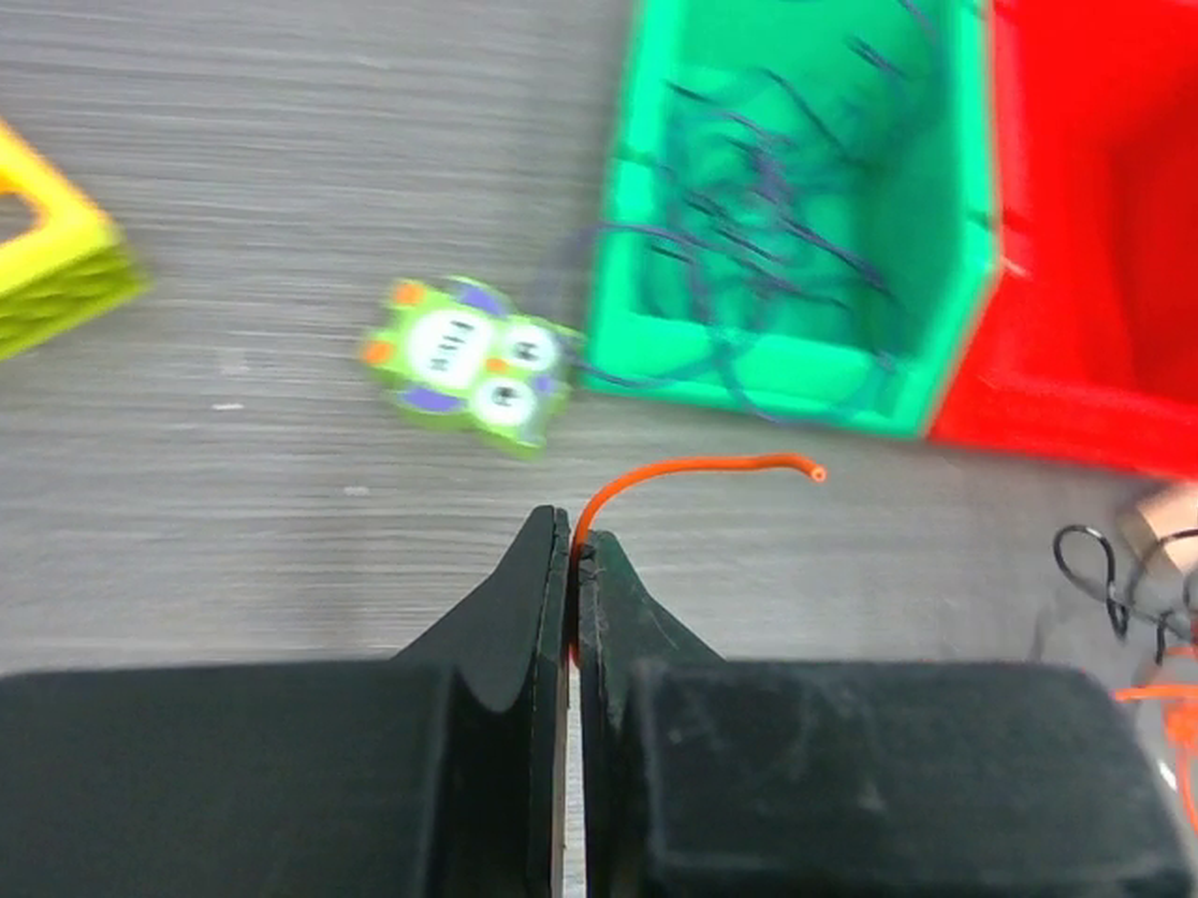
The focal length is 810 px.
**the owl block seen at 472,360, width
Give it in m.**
roughly 0.067 meters

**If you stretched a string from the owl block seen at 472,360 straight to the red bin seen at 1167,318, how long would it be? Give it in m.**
It's about 0.279 meters.

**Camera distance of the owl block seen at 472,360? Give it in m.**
0.284 meters from the camera.

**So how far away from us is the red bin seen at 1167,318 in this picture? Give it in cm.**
That's 32.5 centimeters.

